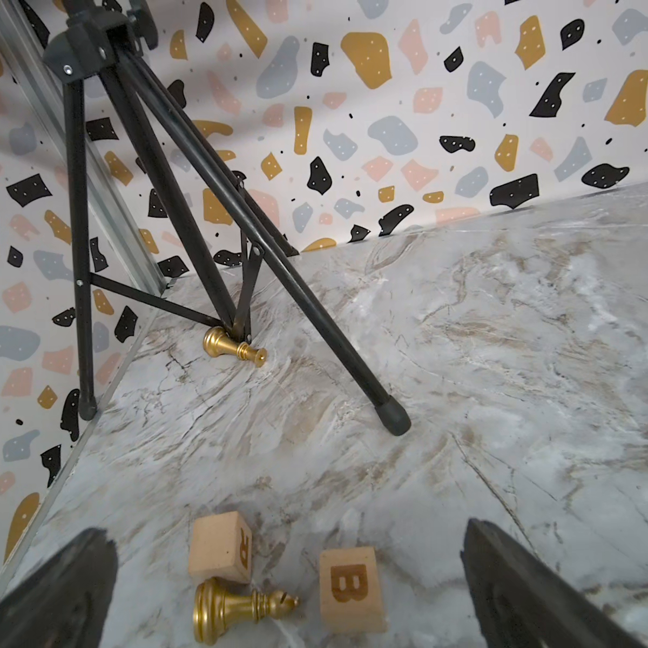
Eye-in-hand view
Any idea how wide the small wooden cube at pixel <221, 536> is?
1) 0.035 meters
2) 0.074 meters
1)
Let me know the depth of the tripod at pixel <95, 46>.
1) 0.215 meters
2) 0.024 meters
3) 0.050 meters
4) 0.103 meters
1)
Guess how far the small wooden cube at pixel <221, 536> is from the lens.
1) 0.361 meters
2) 0.215 meters
2)
